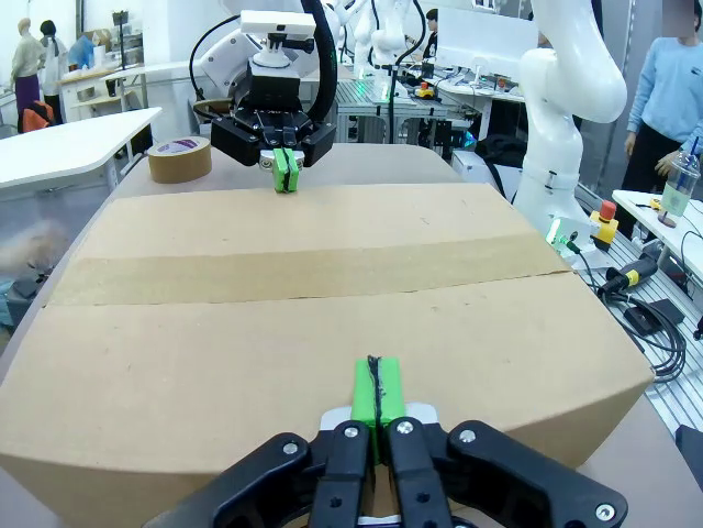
Is the box near (307,318) less than 9 cm from the camera?
No
In the actual world, the box near (307,318) is how far from the surface at (326,251)?
6.5 cm
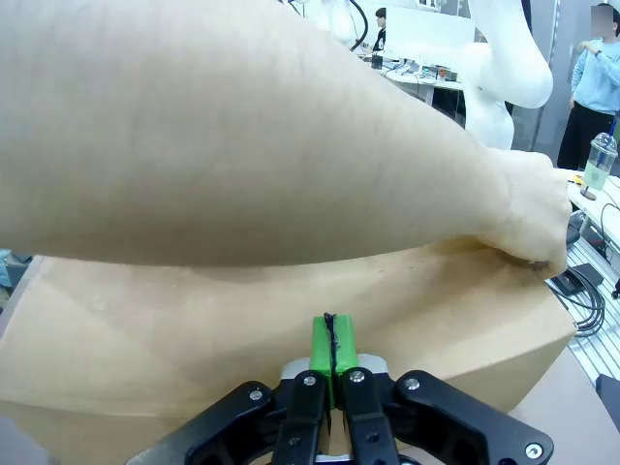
Is the box wall near (194,329) less than 28 cm from the camera?
Yes
In the actual world, the surface at (490,65) is how far from the box wall near (194,329)?
67.1 cm
